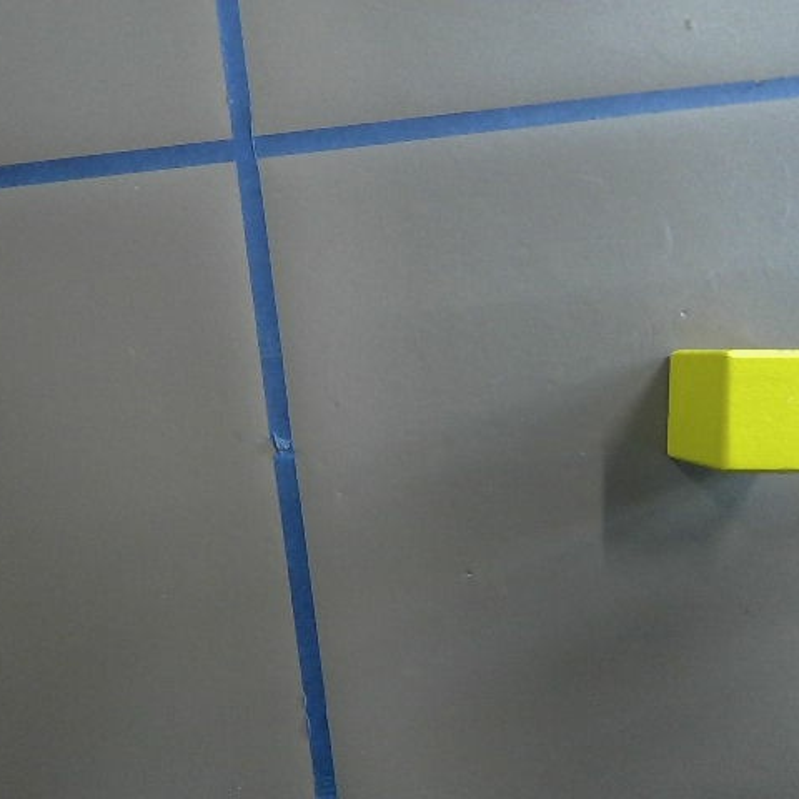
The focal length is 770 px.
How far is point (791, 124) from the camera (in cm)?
35.1
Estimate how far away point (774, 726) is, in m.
0.362
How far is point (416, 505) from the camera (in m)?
0.353
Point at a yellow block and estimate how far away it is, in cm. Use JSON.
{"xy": [748, 408], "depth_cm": 30.5}
